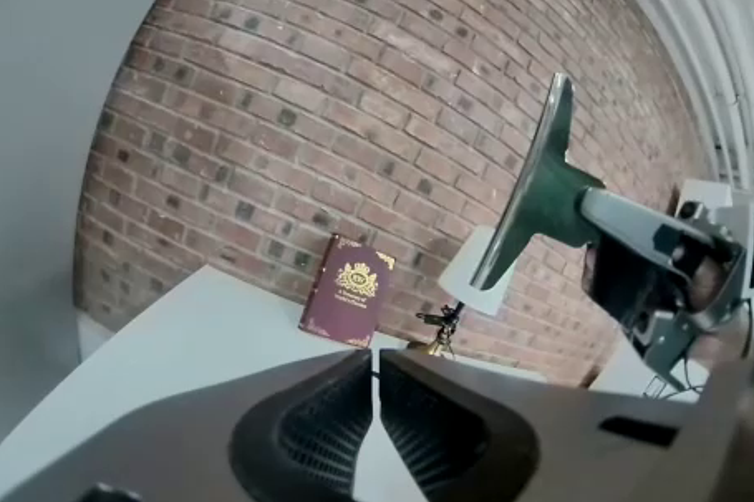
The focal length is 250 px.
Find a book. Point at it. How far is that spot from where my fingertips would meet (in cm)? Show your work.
Where the fingertips would meet: pixel (387, 338), depth ≈ 11.0 cm
Book: pixel (352, 282), depth ≈ 54.0 cm
Forward = object depth − fingertip depth = 54.0 − 11.0 = 43.0 cm
Right of the fingertips ≈ -4.7 cm
Down from the fingertips ≈ 7.7 cm
Distance = √(forward² + right² + down²) = √(43.0² + (-4.7)² + 7.7²) = 43.9 cm
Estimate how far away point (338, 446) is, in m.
0.07
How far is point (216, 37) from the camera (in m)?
0.45
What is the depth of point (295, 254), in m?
0.59
